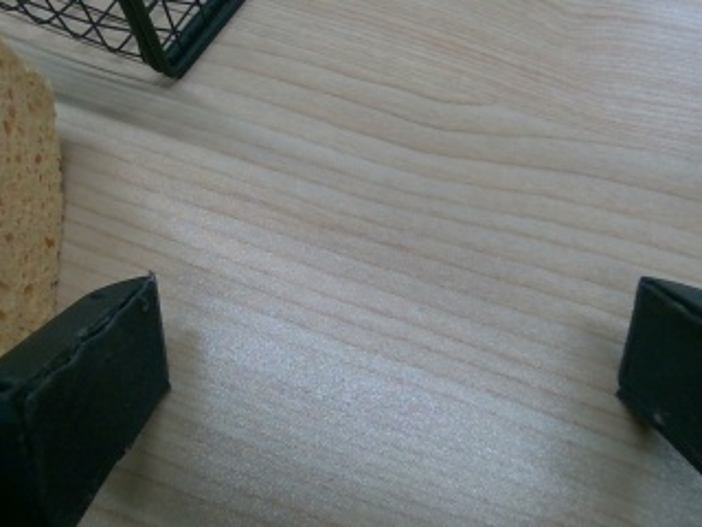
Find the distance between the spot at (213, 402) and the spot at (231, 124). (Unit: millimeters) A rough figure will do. 72
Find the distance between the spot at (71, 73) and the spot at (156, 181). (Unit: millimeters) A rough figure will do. 50
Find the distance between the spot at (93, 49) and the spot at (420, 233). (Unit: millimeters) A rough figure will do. 112
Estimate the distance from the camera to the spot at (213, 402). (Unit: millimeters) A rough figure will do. 94
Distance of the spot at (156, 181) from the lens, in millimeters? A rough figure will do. 118
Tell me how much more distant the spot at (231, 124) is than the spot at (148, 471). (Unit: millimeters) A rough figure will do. 38
